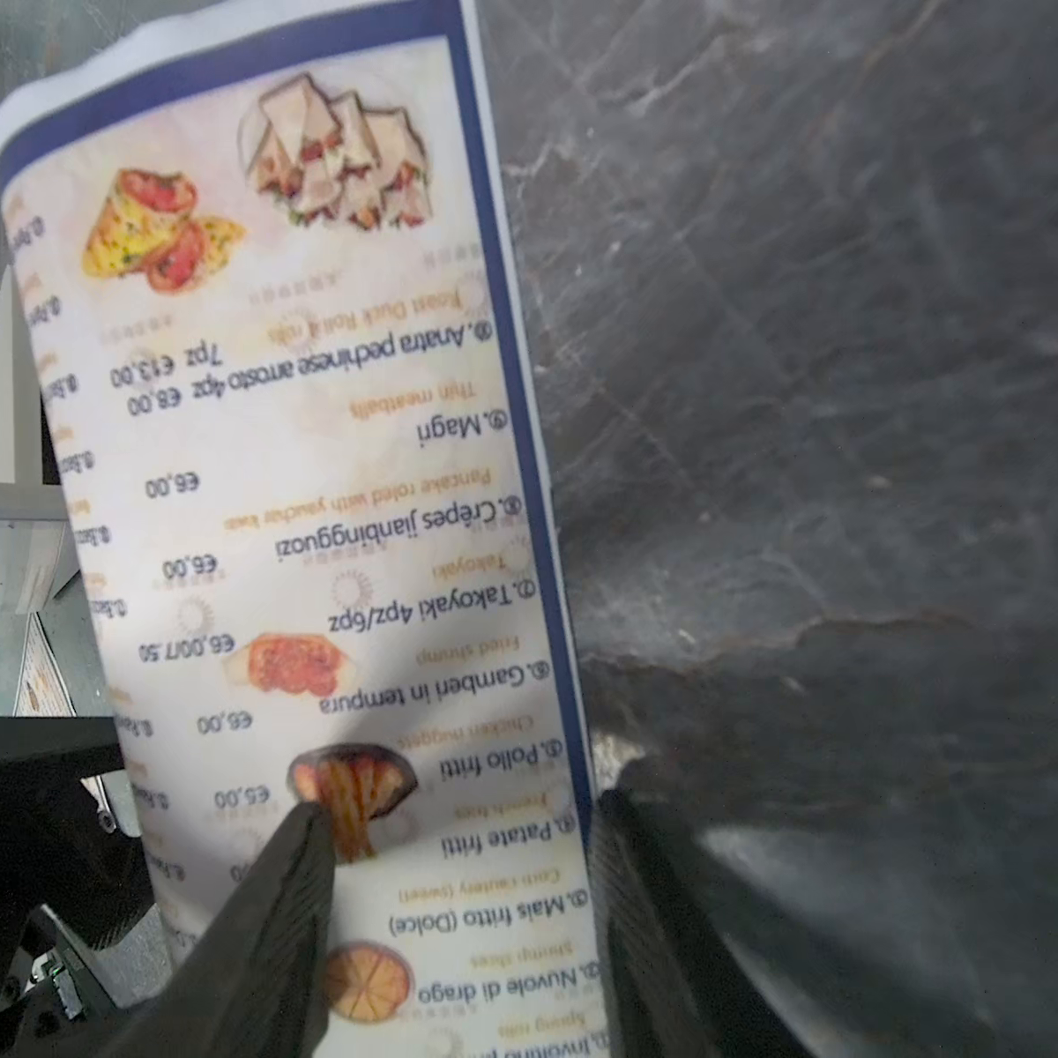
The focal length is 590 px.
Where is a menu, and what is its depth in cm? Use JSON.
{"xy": [254, 207], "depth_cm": 8.7}
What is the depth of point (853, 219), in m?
0.062
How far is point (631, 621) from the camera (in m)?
0.088
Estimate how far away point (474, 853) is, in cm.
9.6
